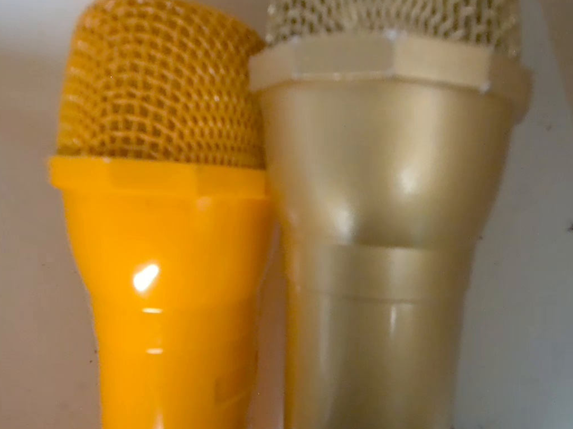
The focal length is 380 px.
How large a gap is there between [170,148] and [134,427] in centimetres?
5.3

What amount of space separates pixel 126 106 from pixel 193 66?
0.051ft

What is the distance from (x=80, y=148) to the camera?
0.089 meters

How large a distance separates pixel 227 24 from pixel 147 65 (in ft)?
0.061

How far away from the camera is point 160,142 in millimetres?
85

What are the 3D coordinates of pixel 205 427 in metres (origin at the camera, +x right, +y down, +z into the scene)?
(-0.016, 0.042, 0.081)

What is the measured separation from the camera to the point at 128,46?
8.7cm

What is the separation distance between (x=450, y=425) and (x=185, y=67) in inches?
3.50

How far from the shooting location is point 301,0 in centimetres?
6.8

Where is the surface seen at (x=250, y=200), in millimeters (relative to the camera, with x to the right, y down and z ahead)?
(-7, -2, 82)

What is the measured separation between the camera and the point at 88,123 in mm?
89

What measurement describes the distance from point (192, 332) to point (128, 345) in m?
0.012

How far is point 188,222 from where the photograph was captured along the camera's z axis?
75 millimetres

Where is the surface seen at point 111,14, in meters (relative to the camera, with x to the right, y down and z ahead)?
(-0.035, -0.038, 0.089)

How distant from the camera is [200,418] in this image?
0.265ft

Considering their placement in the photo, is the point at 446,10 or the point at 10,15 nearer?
the point at 446,10

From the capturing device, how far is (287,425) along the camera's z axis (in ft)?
0.240

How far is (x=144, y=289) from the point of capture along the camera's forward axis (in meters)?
0.077

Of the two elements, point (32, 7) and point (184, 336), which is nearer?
point (184, 336)
